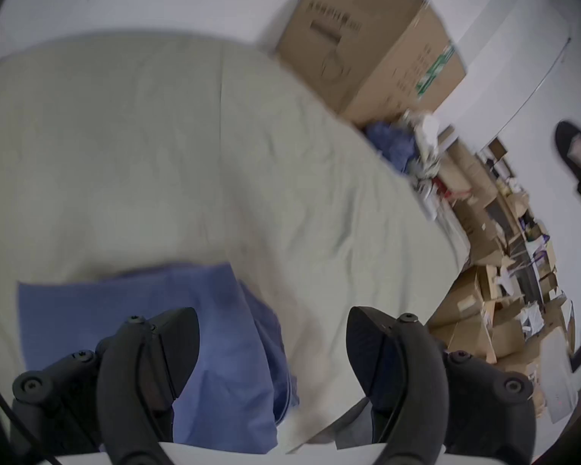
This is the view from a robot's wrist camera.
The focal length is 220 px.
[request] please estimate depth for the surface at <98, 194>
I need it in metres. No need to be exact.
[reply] 0.18
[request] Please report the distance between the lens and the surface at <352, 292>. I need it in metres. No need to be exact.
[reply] 0.30
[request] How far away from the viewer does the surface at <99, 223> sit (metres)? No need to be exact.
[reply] 0.17
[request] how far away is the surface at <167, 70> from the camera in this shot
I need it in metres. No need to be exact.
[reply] 0.35
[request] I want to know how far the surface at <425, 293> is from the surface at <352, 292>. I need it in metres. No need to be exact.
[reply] 0.22
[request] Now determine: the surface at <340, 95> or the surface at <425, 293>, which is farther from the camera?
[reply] surface at <340, 95>
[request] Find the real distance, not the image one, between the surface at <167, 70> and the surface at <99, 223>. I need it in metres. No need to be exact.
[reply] 0.42
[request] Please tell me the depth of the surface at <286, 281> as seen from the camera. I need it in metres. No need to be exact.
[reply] 0.26
